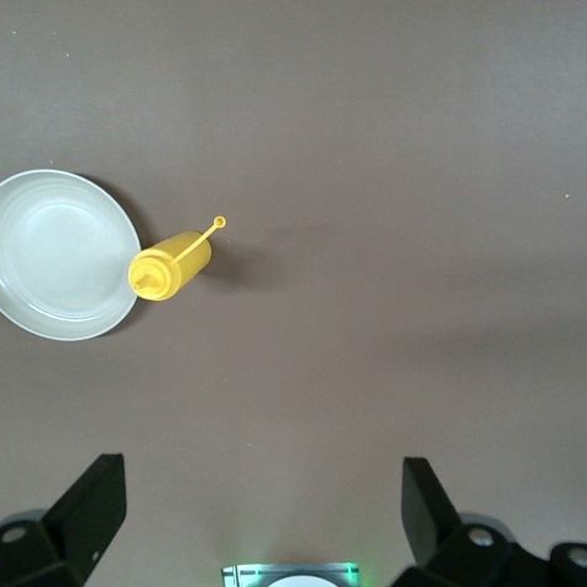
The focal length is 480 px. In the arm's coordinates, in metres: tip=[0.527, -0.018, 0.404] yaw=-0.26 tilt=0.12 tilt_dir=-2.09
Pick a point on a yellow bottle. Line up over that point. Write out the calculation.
Yellow bottle: at (162, 269)
Spot straight below the gripper: (297, 266)
Offset right in the picture ≈ -0.113 m
Offset up in the picture ≈ 0.024 m
Picture right, in the arm's axes = (cos(yaw), sin(yaw)) = (cos(-0.26), sin(-0.26)) = (0.966, -0.257)
Picture up, in the arm's axes = (-sin(yaw), cos(yaw)) = (0.257, 0.966)
Move = offset right · picture right + offset up · picture up = -0.113 · (0.966, -0.257) + 0.024 · (0.257, 0.966) = (-0.103, 0.052) m
New position = tip + move = (0.527, -0.018) + (-0.103, 0.052) = (0.424, 0.034) m
Length of the move = √((-0.103)² + 0.052²) = 0.115 m
Lined up before moving (within 0.02 m)? 0.115 ≥ 0.02, so no
